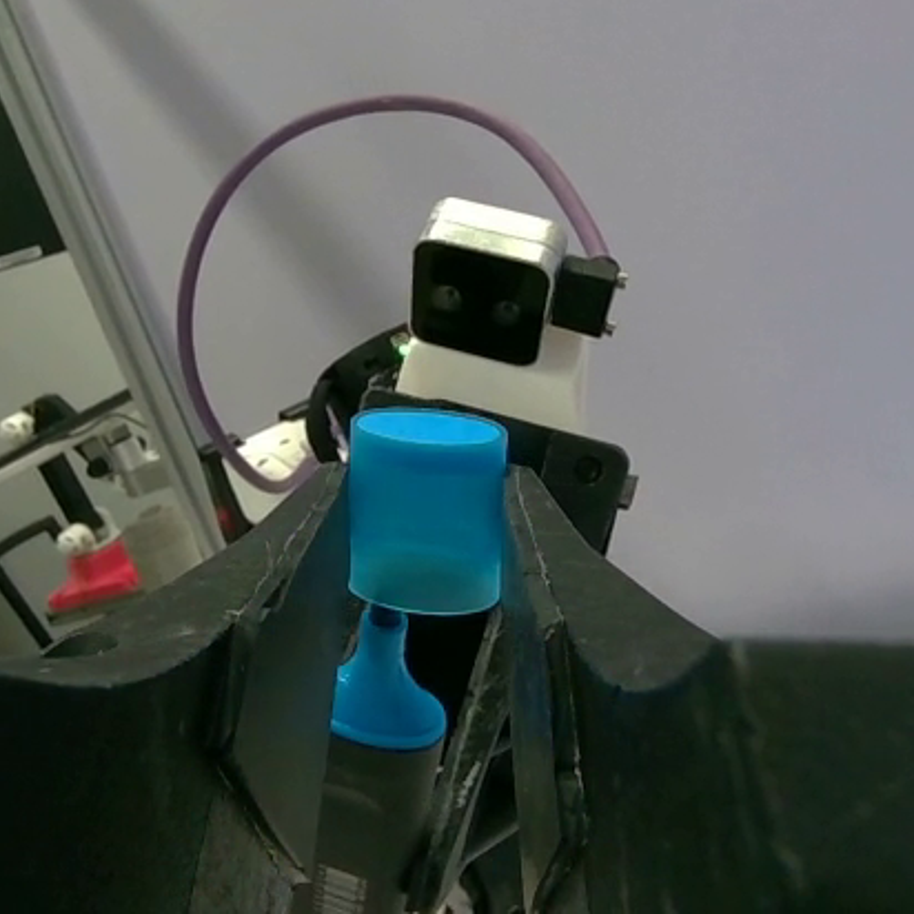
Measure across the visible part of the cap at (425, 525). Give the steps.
True size ≈ 3.2 cm
Edge pixels: (423, 613), (429, 411)
Apparent size = √((429 − 423)² + (613 − 411)²) = 202 px
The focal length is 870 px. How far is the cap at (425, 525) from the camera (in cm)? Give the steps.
Depth = focal length × true size / apparent size = 870 × 3.2 / 202 = 13.8 cm
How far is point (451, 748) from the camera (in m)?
0.187
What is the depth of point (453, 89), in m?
0.682
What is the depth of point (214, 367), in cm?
78.7
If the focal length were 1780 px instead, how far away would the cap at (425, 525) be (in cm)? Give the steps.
Depth = focal length × true size / apparent size = 1780 × 3.2 / 202 = 28.2 cm
